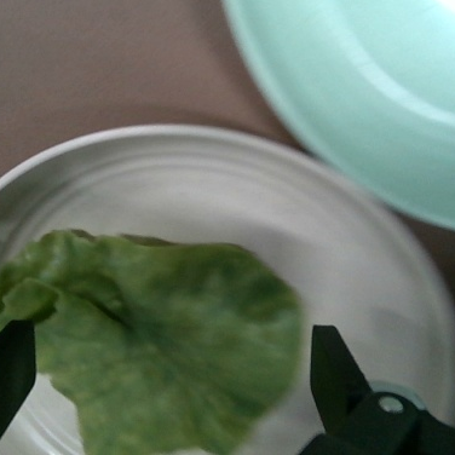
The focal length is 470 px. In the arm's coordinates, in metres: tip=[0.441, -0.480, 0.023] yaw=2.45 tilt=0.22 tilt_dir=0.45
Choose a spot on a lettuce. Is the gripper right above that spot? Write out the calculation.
Lettuce: at (176, 340)
Where the gripper would land: (178, 328)
Gap right in the image ≈ -0.001 m
Gap up in the image ≈ -0.007 m
Image right, in the arm's axes = (cos(yaw), sin(yaw)) = (cos(2.45), sin(2.45)) = (-0.770, 0.638)
Image up, in the arm's axes = (-sin(yaw), cos(yaw)) = (-0.638, -0.770)
Move = gap right × image right + gap up × image up = -0.001 × (-0.770, 0.638) + (-0.007) × (-0.638, -0.770) = (0.005, 0.005) m
Target = tip + move = (0.441, -0.480) + (0.005, 0.005) = (0.446, -0.475) m
Length of the move = √(0.005² + 0.005²) = 0.007 m
Lined up (within 0.02 m)? 0.007 < 0.02, so yes
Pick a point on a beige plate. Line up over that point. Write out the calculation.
Beige plate: at (176, 159)
Where the gripper would land: (178, 328)
Gap right in the image ≈ 0.000 m
Gap up in the image ≈ 0.062 m
Image right, in the arm's axes = (cos(yaw), sin(yaw)) = (cos(2.45), sin(2.45)) = (-0.770, 0.638)
Image up, in the arm's axes = (-sin(yaw), cos(yaw)) = (-0.638, -0.770)
Move = gap right × image right + gap up × image up = 0.000 × (-0.770, 0.638) + 0.062 × (-0.638, -0.770) = (-0.040, -0.048) m
Target = tip + move = (0.441, -0.480) + (-0.040, -0.048) = (0.401, -0.528) m
Length of the move = √((-0.040)² + (-0.048)²) = 0.062 m
Already lined up (within 0.02 m)? 0.062 ≥ 0.02, so no
